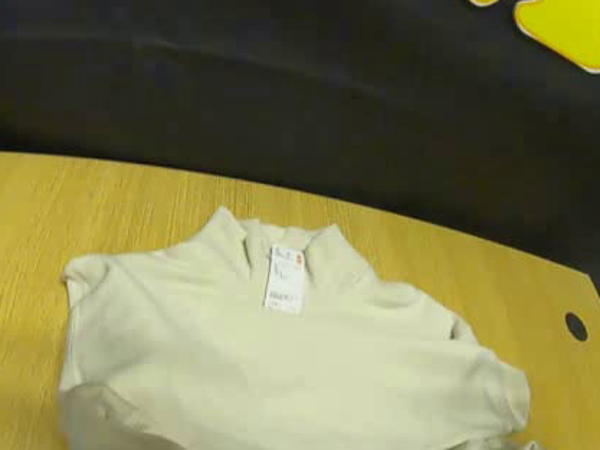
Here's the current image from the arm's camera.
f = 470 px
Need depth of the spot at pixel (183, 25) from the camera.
Depth: 42 cm.
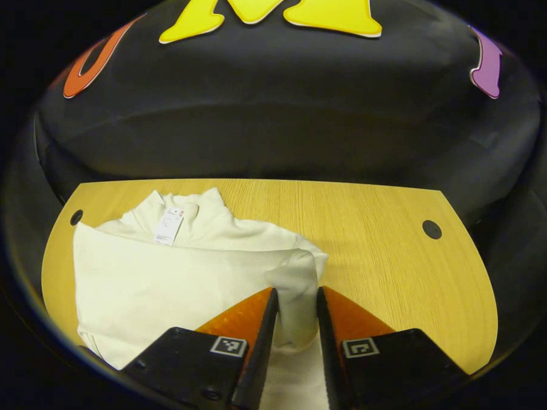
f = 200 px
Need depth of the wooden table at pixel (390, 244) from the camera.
Depth: 30 cm.
